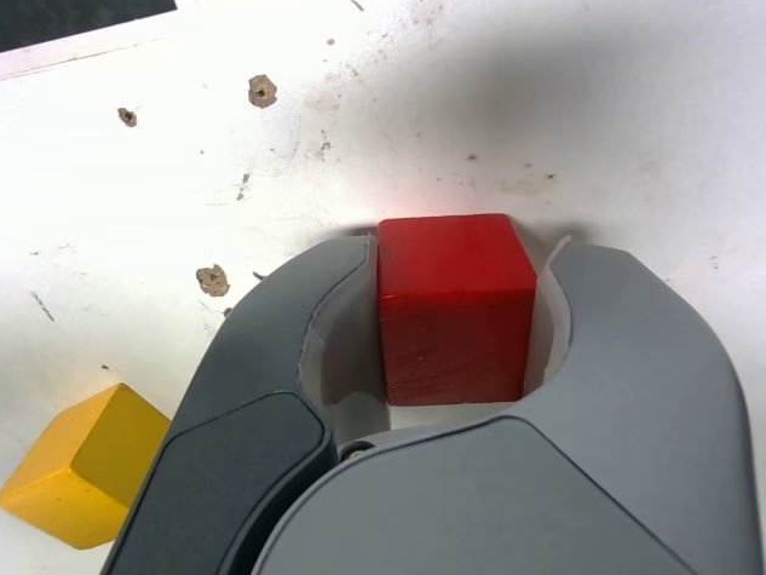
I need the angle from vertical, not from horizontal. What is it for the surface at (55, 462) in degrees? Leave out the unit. 2
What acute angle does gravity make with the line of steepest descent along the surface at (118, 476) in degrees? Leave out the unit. 1
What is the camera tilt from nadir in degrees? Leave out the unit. 34
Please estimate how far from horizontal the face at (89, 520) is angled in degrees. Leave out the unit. 1
